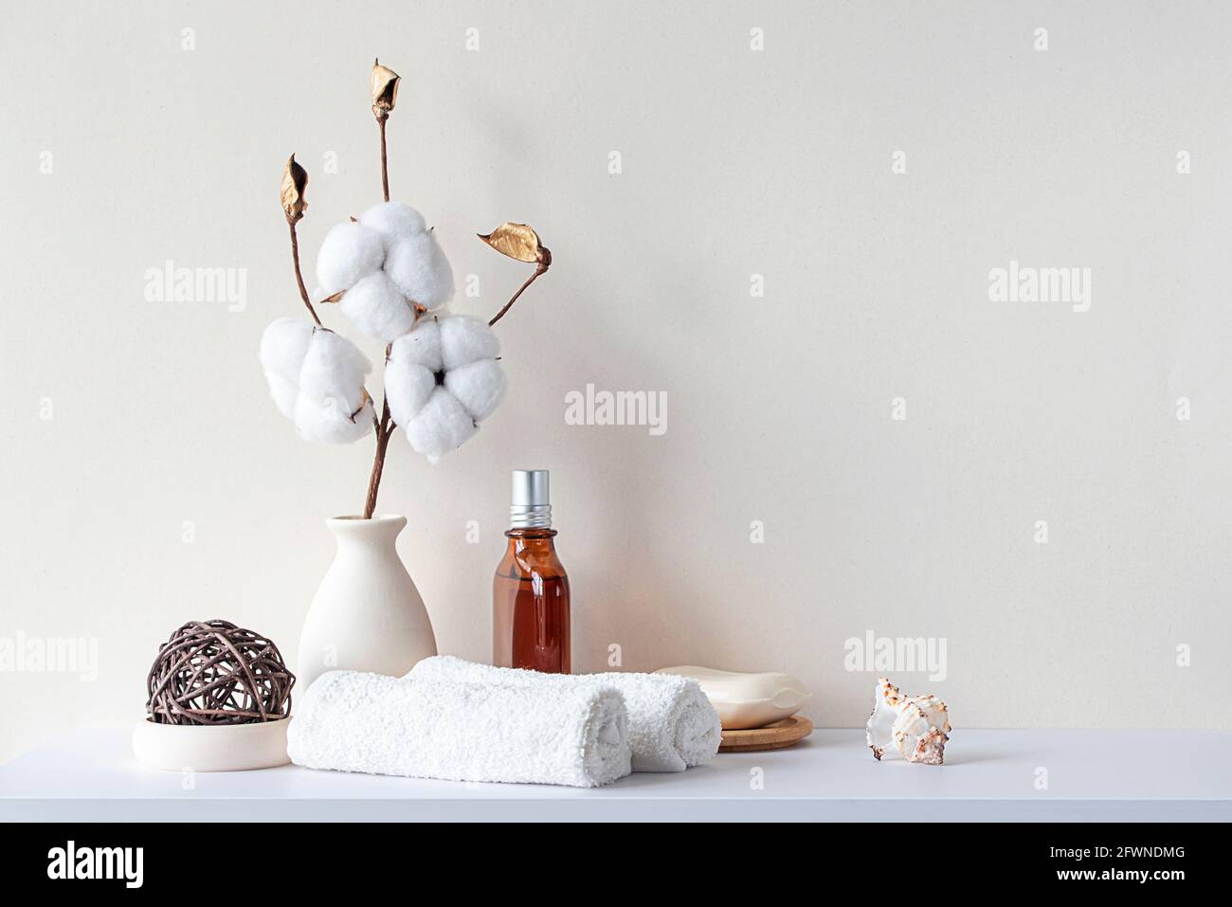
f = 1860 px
how wide is the white ceramic vase, more than 0.09 meters? True or false? false
For this image, determine the depth of the white ceramic bowl. Give it in metres. 0.963
Planning a pinch grasp: is the amber glass bottle narrower than the 0.08 meters finger gap? True or false? true
Which object is bigger overall: the wicker ball located at (x=218, y=677) or the rolled white towel located at (x=460, y=730)? rolled white towel
What does the white ceramic bowl measure lengthwise (metres)? 0.079
From where this photo was taken, how far away is the amber glass bottle (metres)? 1.049
